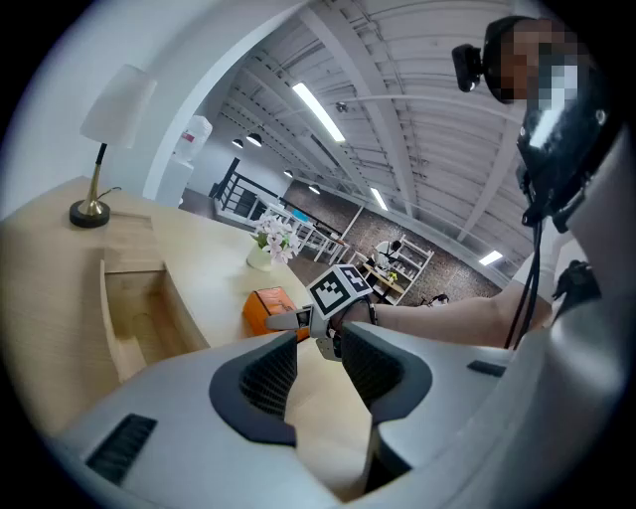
> Can you estimate how far the spot at column 222, row 364 is from the box at column 268, row 308?
Close to 0.8 feet.
> Could you tell me how far apart the spot at column 191, row 160 and the spot at column 445, row 248 really are?
Just about 18.1 feet.
> For the log: distance between the spot at column 358, row 259 and the spot at column 340, row 148?
It comes to 9.8 feet.
